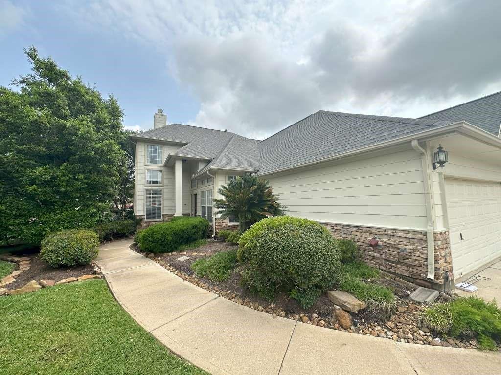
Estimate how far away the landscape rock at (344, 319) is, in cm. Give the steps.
Edge pixels: (343, 310), (343, 328)
Physical size ≈ 29.4 cm
Size in pixels = 328 - 310 = 18 px
Focal length ≈ 190 px
Depth = focal length · physical size / size in pixels = 190 · 29.4 / 18 = 310.3 cm
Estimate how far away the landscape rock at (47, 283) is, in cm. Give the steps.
Edge pixels: (38, 283), (55, 283)
Physical size ≈ 39.9 cm
Size in pixels = 55 - 38 = 17 px
Depth = focal length · physical size / size in pixels = 190 · 39.9 / 17 = 445.9 cm
